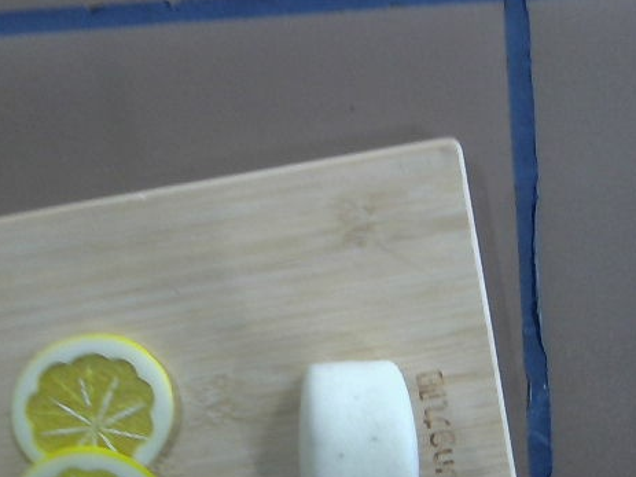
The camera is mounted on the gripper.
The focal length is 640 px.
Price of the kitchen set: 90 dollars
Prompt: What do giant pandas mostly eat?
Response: Bamboo

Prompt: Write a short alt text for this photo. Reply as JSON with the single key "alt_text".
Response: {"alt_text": "Yellow lemon slices and a smooth white object on a pale wooden board, with blue tape on the grey surface around it"}

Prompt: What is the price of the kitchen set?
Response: 90 dollars

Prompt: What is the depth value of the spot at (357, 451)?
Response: As far as I can tell, the spot at (357, 451) is 19.9 centimetres from the camera.

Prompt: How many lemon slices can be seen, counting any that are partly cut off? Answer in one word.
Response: Two

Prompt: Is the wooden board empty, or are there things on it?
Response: There are things on it

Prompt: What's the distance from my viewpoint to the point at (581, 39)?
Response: From where the picture was taken, the point at (581, 39) is about 25.6 centimetres away.

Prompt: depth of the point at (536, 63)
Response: The point at (536, 63) lies at roughly 25.5 centimetres from the camera.

